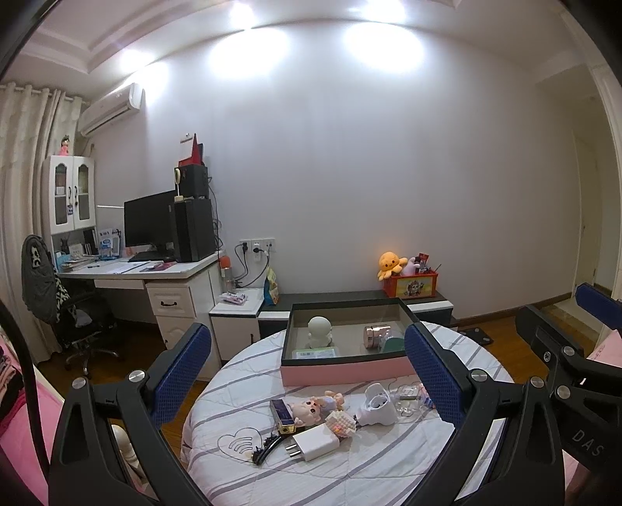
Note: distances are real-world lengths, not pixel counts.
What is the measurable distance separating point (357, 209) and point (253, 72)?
48.95 inches

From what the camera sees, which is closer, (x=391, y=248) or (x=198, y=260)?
(x=198, y=260)

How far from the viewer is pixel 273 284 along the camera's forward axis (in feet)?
4.75

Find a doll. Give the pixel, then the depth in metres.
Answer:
(311, 409), 0.277 metres

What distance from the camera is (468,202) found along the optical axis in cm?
140.2

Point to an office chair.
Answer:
[58, 308]

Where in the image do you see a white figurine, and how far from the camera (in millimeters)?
[320, 331], 450 millimeters

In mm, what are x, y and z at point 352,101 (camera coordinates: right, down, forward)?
(309, -1024, 1321)

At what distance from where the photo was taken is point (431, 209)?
143.5 cm

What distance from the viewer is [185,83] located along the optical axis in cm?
133.2

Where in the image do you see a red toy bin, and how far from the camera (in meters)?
(410, 286), 1.338 meters

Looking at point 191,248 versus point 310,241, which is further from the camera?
point 310,241

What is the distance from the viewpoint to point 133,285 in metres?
1.08

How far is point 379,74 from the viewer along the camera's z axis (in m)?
1.26

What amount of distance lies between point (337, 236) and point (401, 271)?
45.6 centimetres

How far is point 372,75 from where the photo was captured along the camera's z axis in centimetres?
126.8

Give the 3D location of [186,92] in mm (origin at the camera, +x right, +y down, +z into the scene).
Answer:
(-908, -1250, 1350)

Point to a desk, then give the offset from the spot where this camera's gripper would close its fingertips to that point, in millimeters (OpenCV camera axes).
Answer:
[156, 276], offset (-781, 70, 947)

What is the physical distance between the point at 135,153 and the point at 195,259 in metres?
1.16

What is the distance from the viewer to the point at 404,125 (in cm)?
133.2

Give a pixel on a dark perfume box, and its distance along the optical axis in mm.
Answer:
(282, 413), 274 mm

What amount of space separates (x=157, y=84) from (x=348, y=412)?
2369 mm
